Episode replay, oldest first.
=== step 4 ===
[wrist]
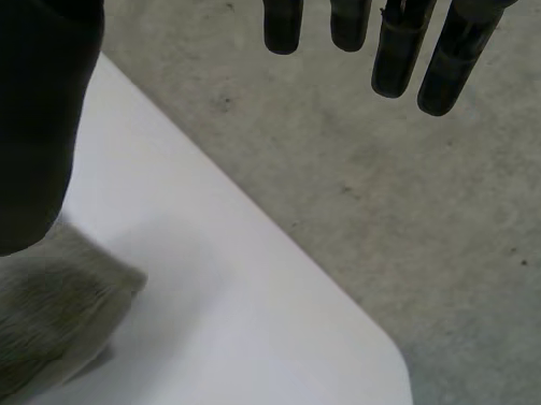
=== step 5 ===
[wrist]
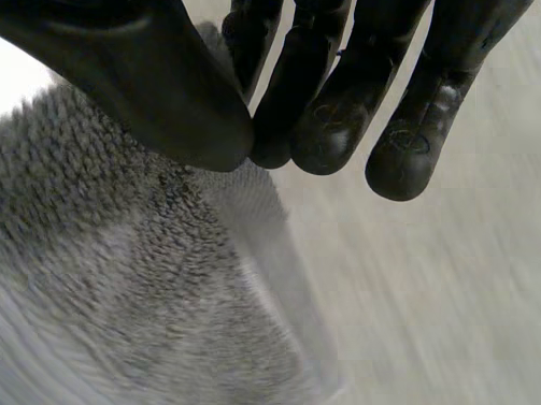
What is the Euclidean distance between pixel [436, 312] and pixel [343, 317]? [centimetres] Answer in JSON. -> {"value_cm": 11.1}
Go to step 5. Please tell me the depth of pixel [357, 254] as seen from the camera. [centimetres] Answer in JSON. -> {"value_cm": 52.6}
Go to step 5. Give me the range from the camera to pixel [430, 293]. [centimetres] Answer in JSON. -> {"value_cm": 51.4}
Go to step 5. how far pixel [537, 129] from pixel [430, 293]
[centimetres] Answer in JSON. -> {"value_cm": 23.0}
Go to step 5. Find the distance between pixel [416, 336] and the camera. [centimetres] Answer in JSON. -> {"value_cm": 51.7}
